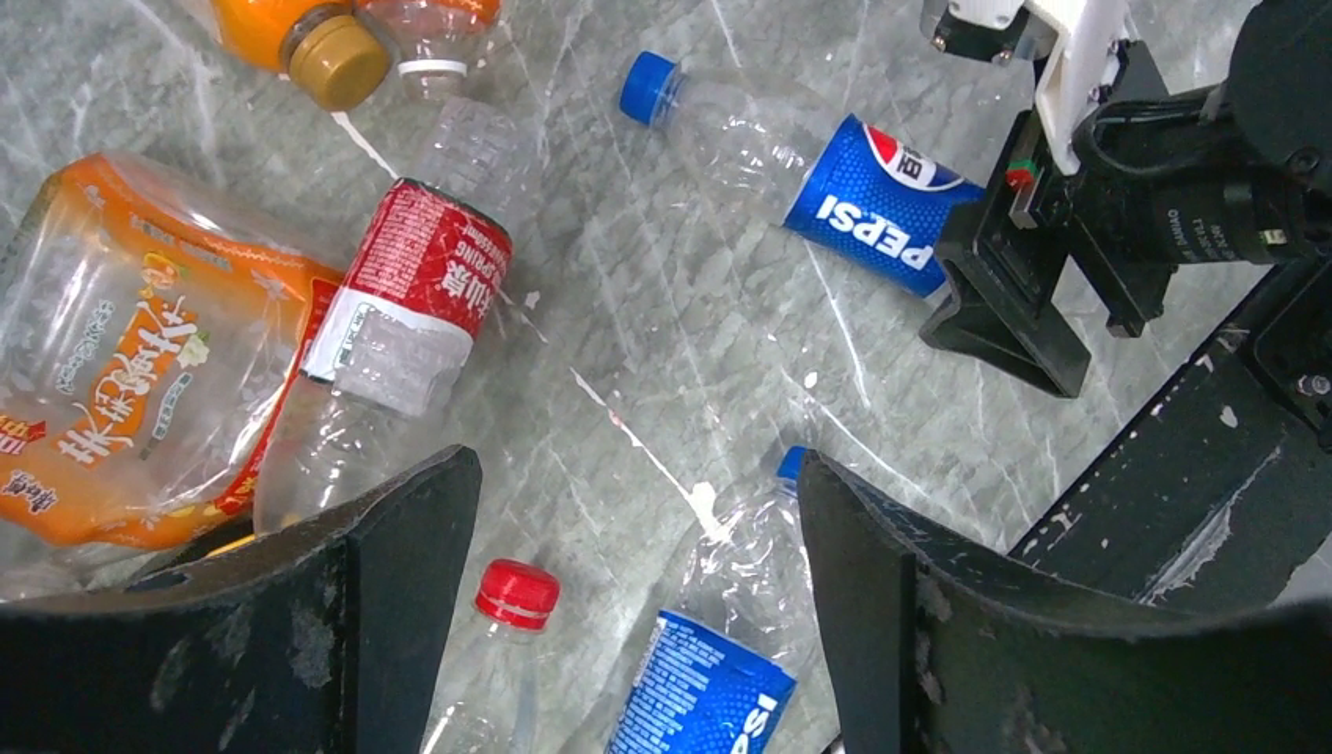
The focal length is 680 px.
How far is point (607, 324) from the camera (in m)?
0.33
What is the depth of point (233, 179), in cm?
31.6
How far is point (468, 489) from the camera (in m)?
0.14
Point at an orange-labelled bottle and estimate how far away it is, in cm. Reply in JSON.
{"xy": [297, 38], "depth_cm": 28.7}
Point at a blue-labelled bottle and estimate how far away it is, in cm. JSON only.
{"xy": [789, 161], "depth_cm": 34.3}
